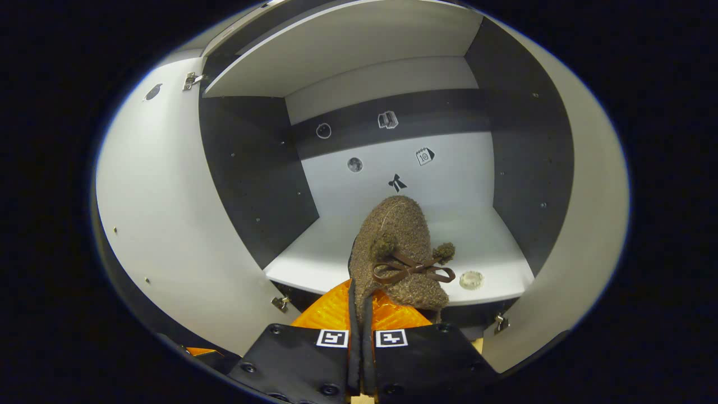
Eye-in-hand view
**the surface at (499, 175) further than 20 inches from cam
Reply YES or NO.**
NO

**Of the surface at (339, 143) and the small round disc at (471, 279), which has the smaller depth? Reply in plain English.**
The small round disc at (471, 279).

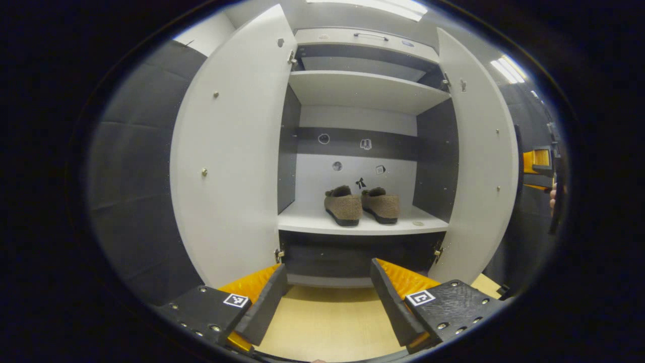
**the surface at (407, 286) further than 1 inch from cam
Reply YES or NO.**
YES

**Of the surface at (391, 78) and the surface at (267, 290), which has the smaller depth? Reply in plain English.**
The surface at (267, 290).

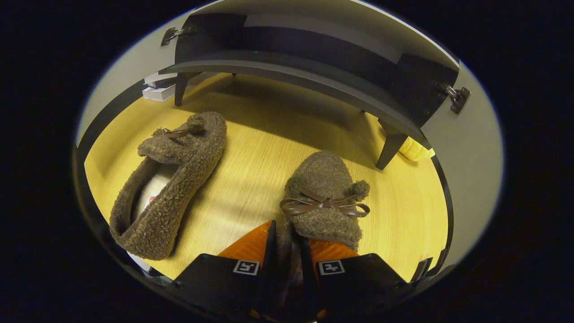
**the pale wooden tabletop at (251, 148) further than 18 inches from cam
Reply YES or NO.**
NO

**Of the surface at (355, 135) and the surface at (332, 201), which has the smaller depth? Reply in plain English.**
The surface at (332, 201).

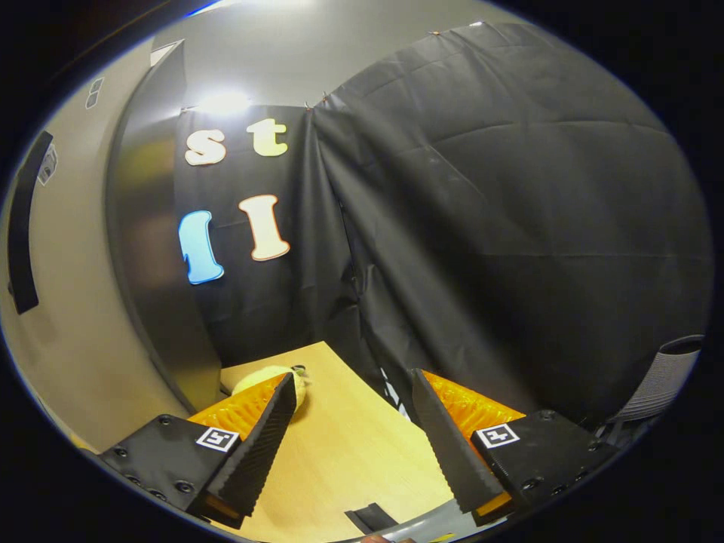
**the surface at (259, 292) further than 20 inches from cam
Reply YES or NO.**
YES

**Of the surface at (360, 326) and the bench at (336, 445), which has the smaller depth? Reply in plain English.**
The bench at (336, 445).

